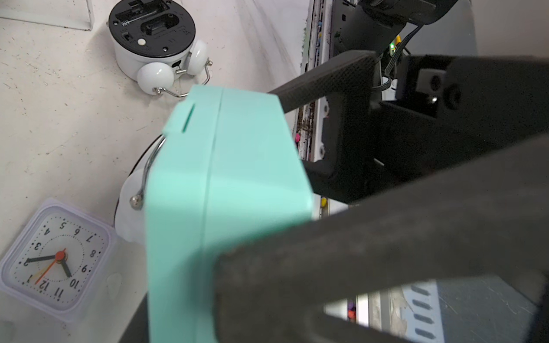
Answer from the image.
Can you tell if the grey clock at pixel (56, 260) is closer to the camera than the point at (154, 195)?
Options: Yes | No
No
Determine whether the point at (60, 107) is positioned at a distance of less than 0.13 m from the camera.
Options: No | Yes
No
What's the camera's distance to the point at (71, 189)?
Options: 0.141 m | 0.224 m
0.224 m
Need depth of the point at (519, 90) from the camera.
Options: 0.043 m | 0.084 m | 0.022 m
0.084 m
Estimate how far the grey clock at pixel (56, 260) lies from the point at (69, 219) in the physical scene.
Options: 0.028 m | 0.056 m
0.028 m
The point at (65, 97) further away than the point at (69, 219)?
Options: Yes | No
Yes
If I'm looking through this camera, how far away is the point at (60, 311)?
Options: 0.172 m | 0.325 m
0.172 m
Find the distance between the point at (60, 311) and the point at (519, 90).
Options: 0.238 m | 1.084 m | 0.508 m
0.238 m
